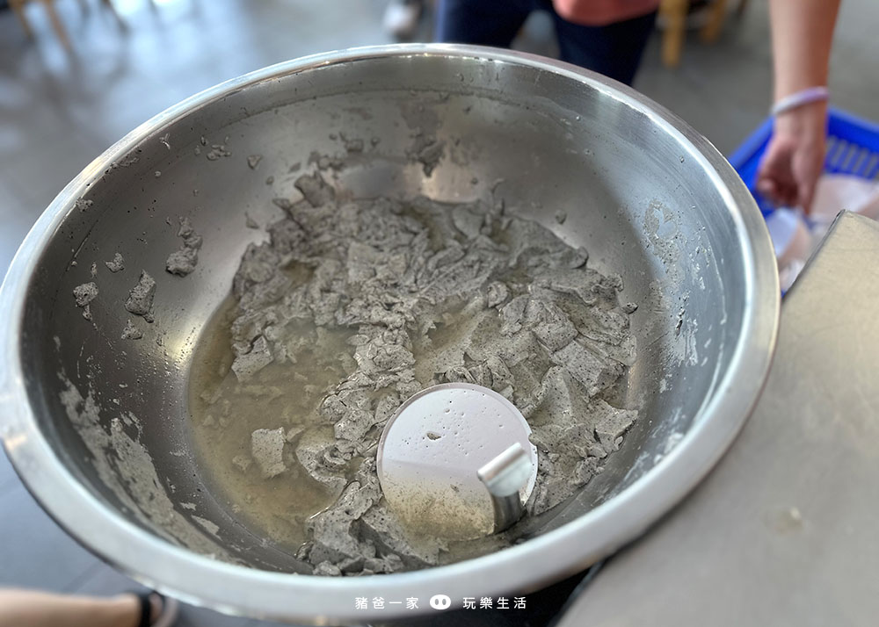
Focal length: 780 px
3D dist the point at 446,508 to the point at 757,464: 240 mm.
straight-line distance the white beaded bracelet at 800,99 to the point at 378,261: 453 mm.
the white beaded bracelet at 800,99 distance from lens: 781 mm.
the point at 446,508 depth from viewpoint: 632 mm.
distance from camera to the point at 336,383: 731 mm.
